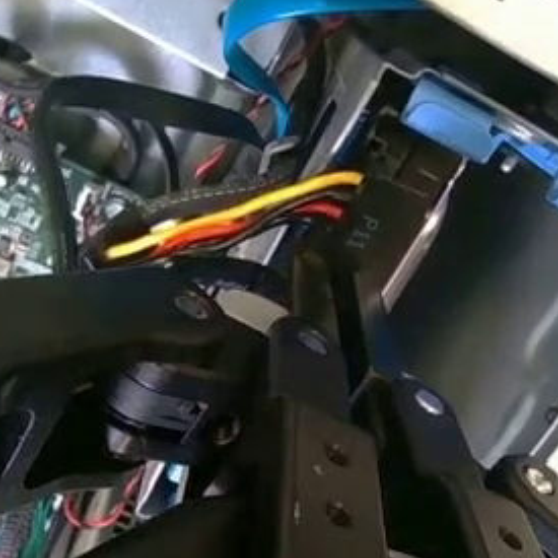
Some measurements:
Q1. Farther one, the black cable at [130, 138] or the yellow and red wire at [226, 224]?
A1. Ranking the black cable at [130, 138] and the yellow and red wire at [226, 224] by depth, the farther comes out as the black cable.

